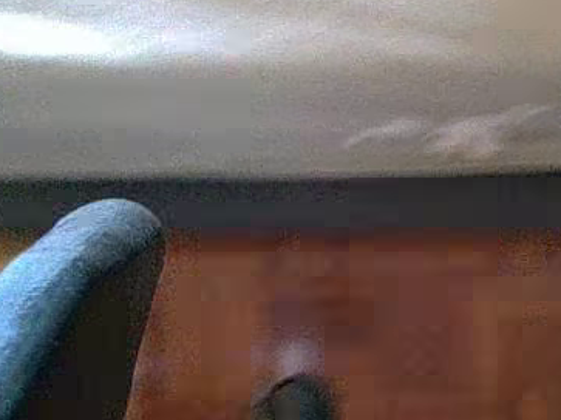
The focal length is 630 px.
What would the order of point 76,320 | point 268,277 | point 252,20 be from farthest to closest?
point 268,277, point 252,20, point 76,320

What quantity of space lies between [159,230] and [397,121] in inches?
8.46

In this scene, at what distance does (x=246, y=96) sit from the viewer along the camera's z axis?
0.908ft

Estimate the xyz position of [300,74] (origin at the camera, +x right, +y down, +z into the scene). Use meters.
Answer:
(0.009, -0.057, 0.264)

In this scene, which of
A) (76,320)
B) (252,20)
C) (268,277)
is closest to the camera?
(76,320)

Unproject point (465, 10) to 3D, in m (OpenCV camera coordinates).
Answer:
(0.072, -0.078, 0.234)

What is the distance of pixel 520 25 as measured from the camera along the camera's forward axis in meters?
0.239

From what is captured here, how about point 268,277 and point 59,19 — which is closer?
point 59,19

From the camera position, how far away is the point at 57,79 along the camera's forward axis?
274 millimetres

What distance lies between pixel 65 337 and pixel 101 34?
0.213m

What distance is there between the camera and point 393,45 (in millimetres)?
247

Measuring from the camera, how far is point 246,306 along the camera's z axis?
67.4 cm

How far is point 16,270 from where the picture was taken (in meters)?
0.075

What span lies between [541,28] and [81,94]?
0.198m

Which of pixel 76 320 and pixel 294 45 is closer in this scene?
pixel 76 320

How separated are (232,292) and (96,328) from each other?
23.89 inches

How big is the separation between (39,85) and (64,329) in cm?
23.4

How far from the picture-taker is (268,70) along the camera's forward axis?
262 millimetres

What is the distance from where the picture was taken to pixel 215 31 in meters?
0.250

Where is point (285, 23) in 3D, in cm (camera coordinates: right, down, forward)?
(0.2, -7.4, 24.5)

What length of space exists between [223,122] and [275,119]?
0.081ft

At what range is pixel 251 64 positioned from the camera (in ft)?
0.854
